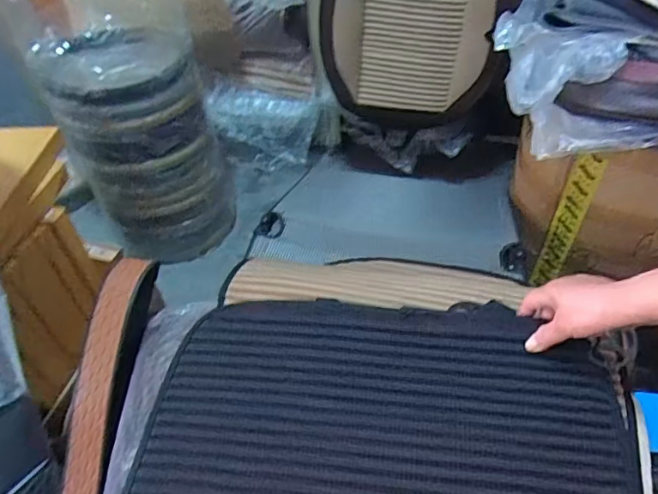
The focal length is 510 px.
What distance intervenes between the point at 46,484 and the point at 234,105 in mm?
1393

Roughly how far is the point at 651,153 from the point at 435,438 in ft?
2.259

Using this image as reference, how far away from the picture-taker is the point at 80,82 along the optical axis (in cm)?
127.5

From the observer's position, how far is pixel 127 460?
552mm

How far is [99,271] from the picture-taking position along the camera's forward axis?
1171 millimetres

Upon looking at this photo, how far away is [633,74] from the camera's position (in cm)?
82.2

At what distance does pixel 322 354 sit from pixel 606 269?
777mm

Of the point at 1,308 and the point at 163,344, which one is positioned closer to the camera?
the point at 163,344

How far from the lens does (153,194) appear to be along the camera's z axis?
4.709 feet

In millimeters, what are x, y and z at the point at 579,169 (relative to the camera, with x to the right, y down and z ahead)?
(492, -152, 990)

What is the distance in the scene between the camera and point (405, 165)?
1.712m

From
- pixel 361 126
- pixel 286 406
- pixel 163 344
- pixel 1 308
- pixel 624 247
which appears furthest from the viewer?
pixel 361 126

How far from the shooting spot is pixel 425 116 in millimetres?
1514

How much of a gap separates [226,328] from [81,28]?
49.45 inches

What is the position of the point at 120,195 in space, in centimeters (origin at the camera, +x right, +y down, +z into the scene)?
(-56.1, -14.0, 141.2)

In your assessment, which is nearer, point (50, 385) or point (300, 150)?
point (50, 385)

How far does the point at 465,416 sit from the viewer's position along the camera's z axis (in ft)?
1.628

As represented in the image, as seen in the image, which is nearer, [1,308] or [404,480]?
[404,480]

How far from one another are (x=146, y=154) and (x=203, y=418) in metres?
1.006

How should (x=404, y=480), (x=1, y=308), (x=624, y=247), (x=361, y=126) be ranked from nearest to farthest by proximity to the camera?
1. (x=404, y=480)
2. (x=1, y=308)
3. (x=624, y=247)
4. (x=361, y=126)

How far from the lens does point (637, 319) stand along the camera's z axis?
433 mm

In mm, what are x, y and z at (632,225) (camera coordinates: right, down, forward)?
(590, -41, 976)

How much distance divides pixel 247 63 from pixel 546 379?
5.258 feet
